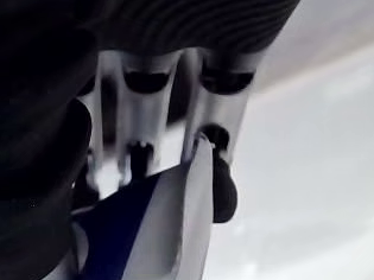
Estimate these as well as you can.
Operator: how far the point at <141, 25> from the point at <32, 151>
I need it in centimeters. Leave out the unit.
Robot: 3.5
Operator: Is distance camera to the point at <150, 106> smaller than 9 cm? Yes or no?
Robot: No.
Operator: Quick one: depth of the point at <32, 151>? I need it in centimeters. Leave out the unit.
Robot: 6.0
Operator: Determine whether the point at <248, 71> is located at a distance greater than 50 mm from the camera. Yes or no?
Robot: Yes.
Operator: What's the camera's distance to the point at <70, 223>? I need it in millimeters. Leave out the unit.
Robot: 84
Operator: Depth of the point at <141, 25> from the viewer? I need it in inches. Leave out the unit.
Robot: 3.1
